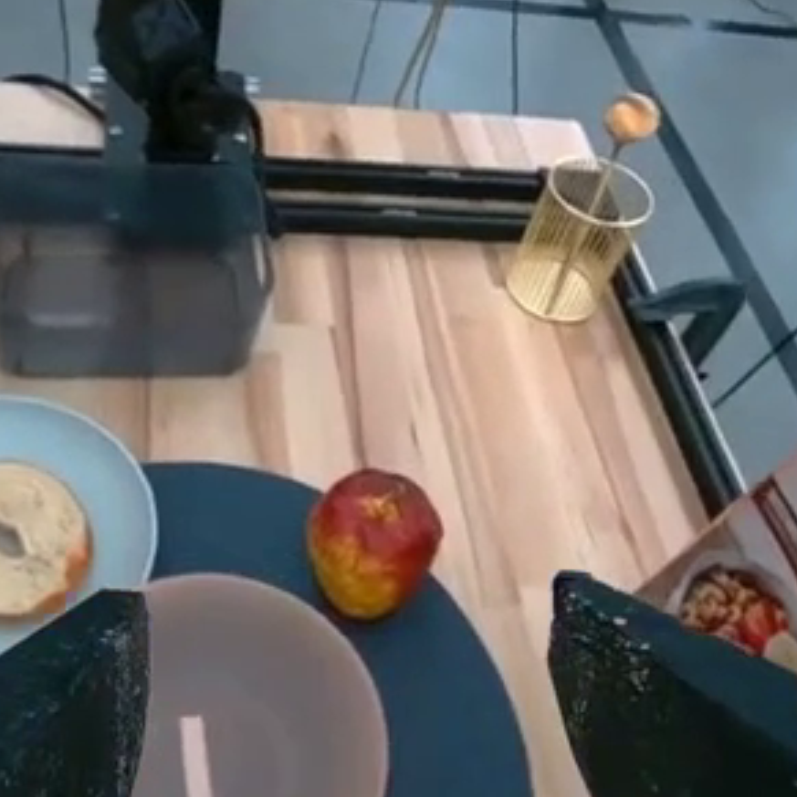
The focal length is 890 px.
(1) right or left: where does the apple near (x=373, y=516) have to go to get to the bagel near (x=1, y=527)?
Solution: Left.
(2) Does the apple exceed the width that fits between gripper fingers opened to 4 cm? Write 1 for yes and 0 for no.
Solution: 1
